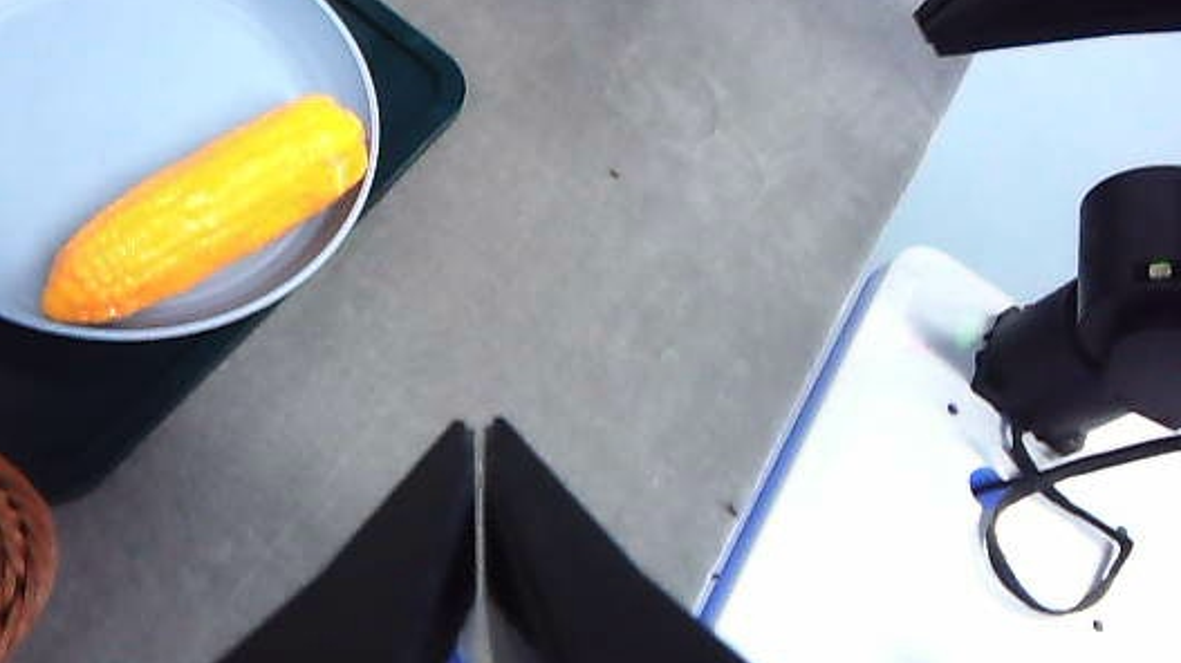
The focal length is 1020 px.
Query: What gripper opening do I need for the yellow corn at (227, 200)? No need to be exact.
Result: 5 centimetres
